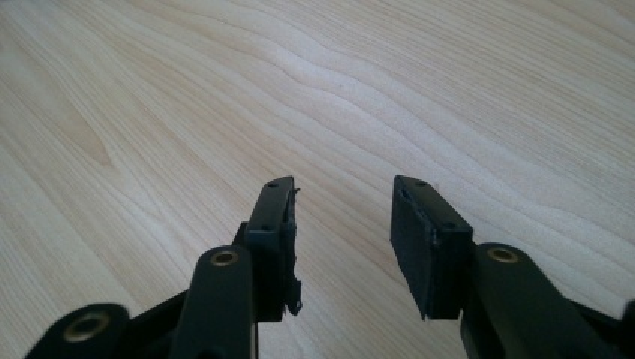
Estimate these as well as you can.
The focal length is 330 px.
Prompt: Between point x=153, y=133 and point x=542, y=186, which is further from where the shot was taken?
Response: Point x=153, y=133.

Prompt: Measure the straight-line distance from point x=241, y=120 to point x=542, y=186. Round it.
Response: 0.16 metres.

Prompt: hey which is further back, point x=24, y=21 or point x=241, y=120
Response: Point x=24, y=21.

Prompt: is point x=494, y=256 nearer to camera compared to point x=610, y=219
Yes or no?
Response: Yes.

Prompt: Calculate the distance from point x=494, y=256 to point x=610, y=219. Round it.
Response: 0.12 metres.

Prompt: Estimate the true distance between point x=271, y=103 and point x=24, y=21. Round it.
Response: 0.21 metres.

Prompt: what depth is point x=271, y=103 at
Round it.
Response: 0.19 metres.

